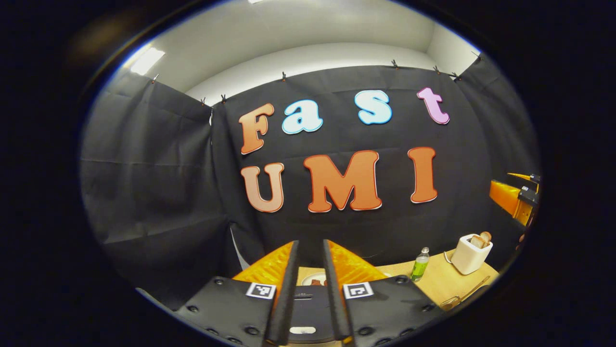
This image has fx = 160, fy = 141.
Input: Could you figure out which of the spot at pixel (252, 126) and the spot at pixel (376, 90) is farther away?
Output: The spot at pixel (252, 126).
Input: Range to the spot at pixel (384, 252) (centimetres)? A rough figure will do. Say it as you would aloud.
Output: Sixty centimetres.
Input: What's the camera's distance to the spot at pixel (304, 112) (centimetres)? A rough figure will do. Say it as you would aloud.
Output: Seventy-nine centimetres.
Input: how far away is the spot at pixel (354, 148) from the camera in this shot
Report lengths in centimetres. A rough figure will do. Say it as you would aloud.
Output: Sixty-nine centimetres.
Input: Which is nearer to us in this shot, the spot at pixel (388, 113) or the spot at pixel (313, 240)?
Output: The spot at pixel (388, 113).
